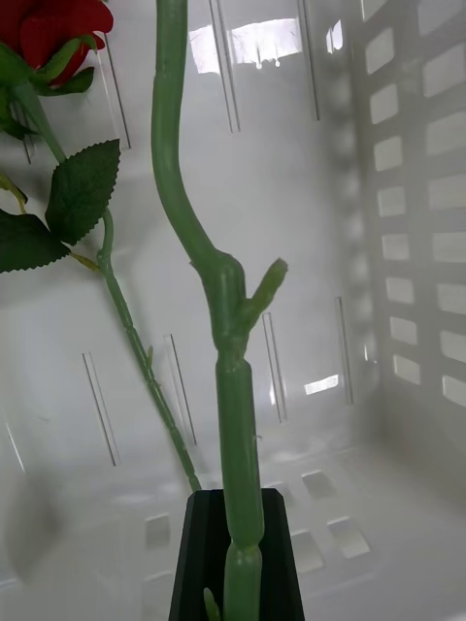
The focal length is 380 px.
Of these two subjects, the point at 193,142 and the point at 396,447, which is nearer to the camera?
the point at 193,142

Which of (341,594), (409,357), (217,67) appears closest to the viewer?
(341,594)

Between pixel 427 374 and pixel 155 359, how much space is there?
0.154 meters

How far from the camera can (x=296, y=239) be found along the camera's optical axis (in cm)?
22.1

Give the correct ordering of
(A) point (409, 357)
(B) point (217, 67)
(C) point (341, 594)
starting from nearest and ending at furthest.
(C) point (341, 594), (B) point (217, 67), (A) point (409, 357)

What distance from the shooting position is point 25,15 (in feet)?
0.435

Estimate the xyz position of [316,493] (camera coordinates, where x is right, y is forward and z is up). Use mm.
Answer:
(53, 230, -110)

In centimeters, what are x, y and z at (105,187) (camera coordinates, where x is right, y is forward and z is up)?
(-5.3, 16.5, 5.4)

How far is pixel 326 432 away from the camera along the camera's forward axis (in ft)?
0.806

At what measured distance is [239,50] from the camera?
7.71 inches

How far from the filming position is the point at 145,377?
217 millimetres

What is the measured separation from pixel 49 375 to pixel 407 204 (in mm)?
213

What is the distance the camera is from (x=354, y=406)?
246mm

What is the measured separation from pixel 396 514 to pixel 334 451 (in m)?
0.051

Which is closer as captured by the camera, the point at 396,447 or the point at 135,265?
the point at 135,265

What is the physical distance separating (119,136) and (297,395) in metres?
0.179

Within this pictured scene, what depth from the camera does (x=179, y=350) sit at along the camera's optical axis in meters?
0.221

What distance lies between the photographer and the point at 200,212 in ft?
0.677

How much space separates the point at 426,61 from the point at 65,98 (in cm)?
17.1

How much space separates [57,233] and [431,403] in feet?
0.715

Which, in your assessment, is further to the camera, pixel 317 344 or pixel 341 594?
pixel 317 344

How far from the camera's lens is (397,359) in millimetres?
231

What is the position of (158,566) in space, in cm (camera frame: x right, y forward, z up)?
(-3.7, 20.1, -13.5)
